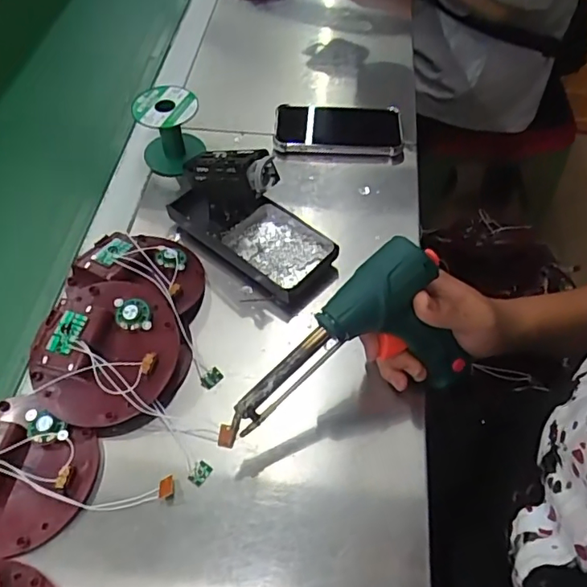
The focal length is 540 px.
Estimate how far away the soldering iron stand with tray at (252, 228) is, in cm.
50.2
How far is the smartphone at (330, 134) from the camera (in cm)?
64.4
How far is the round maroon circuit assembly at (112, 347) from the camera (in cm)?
45.0
